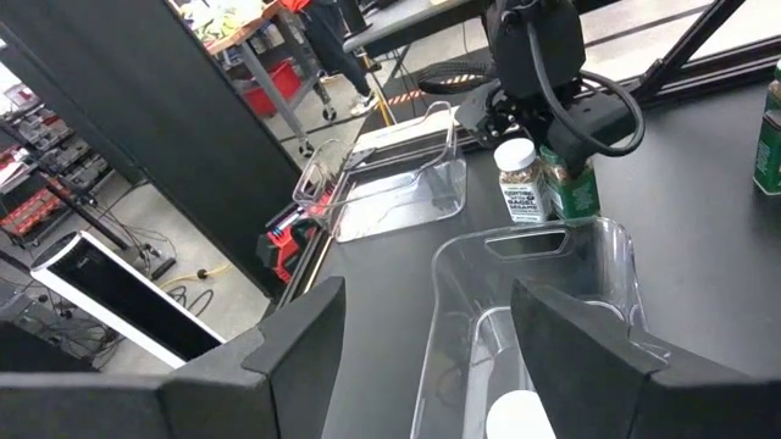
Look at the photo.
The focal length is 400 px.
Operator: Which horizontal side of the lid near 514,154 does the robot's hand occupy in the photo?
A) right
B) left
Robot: B)
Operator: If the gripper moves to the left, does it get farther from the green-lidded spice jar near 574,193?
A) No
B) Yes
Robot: B)
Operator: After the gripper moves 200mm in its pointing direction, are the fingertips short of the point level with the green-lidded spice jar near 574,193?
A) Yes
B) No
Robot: A)
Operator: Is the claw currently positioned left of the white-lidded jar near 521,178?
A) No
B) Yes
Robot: B)
